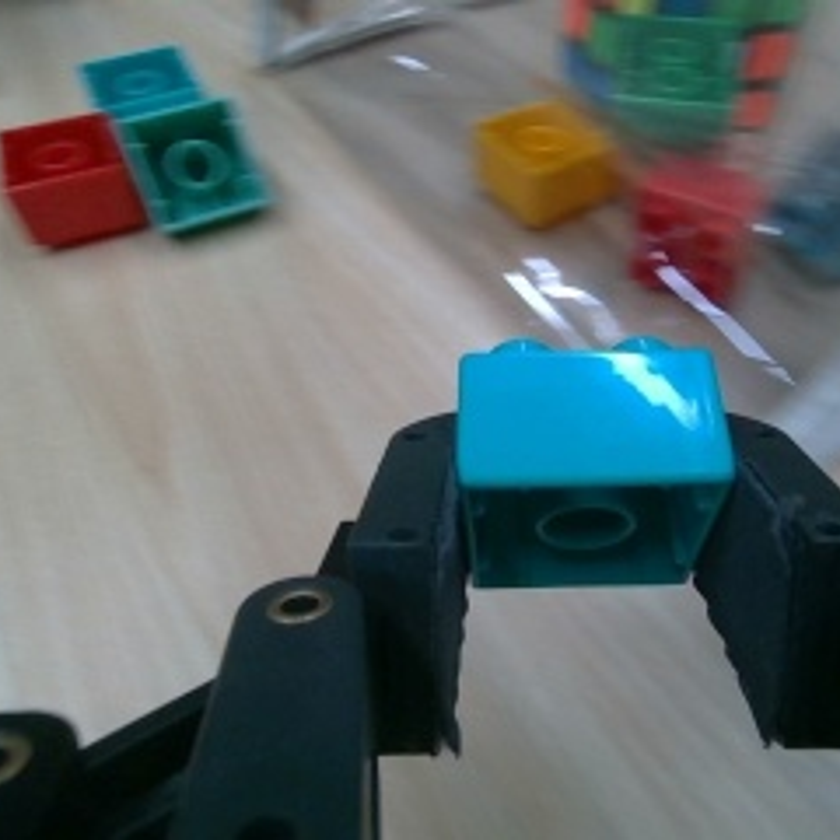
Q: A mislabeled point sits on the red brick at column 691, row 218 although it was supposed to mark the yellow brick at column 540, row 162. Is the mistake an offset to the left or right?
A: right
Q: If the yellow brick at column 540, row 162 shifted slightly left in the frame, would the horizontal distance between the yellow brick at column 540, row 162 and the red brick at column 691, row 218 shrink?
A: no
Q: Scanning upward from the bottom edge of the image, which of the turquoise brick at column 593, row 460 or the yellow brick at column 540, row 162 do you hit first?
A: the turquoise brick
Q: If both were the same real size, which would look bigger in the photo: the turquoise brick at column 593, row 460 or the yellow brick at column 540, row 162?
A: the turquoise brick
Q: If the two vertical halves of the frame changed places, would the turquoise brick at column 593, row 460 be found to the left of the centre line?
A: yes
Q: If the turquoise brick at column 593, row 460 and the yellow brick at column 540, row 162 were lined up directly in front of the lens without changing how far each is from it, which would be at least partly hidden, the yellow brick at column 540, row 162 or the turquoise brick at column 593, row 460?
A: the yellow brick
